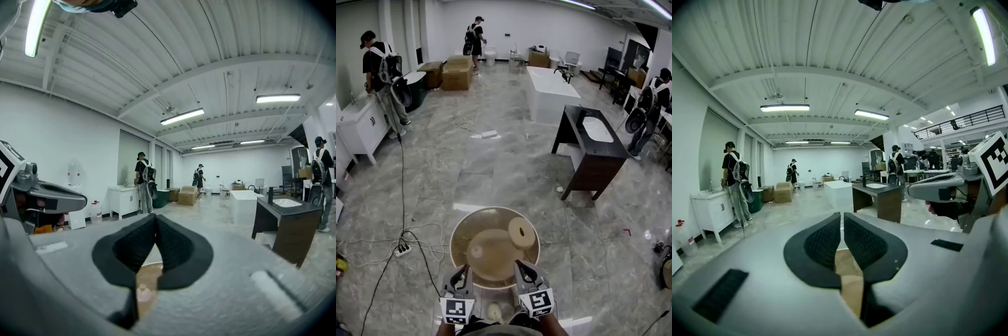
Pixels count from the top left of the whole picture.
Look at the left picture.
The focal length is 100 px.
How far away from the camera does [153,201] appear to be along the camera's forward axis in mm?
3446

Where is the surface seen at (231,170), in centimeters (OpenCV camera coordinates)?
(352.0, 17.7, 515.9)

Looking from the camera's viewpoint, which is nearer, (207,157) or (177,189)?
(177,189)

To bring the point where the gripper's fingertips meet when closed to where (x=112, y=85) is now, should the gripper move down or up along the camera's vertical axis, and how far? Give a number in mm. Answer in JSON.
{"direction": "up", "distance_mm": 1815}

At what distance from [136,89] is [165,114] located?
1.205m

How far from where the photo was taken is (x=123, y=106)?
2.269m

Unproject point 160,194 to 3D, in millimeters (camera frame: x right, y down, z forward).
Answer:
(-238, 941, 3535)

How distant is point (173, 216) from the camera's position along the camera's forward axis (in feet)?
8.766

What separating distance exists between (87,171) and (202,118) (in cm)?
375.8

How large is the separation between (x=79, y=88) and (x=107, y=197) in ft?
9.056

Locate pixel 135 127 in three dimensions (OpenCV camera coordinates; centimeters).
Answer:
(-105.5, -136.9, 302.0)

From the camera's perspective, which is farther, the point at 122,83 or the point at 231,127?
the point at 231,127

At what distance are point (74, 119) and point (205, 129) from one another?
440.0cm

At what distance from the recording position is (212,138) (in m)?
4.669

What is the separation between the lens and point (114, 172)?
98.36 inches

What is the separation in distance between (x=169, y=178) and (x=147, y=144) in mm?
2445

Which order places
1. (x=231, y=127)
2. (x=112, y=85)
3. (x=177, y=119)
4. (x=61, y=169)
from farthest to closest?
(x=231, y=127) > (x=177, y=119) > (x=112, y=85) > (x=61, y=169)

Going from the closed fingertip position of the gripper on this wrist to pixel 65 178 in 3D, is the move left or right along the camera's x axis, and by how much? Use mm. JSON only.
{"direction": "left", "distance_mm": 2064}

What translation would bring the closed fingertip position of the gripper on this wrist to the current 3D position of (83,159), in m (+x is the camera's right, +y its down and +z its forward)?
(-1.882, -0.244, 1.672)

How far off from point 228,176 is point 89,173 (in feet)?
20.317

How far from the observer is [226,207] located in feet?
10.677

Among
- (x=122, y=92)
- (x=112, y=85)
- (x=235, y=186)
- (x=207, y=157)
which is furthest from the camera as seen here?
(x=207, y=157)

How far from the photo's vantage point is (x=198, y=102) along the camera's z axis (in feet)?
7.405

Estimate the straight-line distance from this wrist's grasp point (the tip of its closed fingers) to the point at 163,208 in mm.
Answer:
3513

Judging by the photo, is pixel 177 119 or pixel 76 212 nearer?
pixel 76 212

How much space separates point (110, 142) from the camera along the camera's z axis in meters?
2.416

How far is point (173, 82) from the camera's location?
150.5 cm
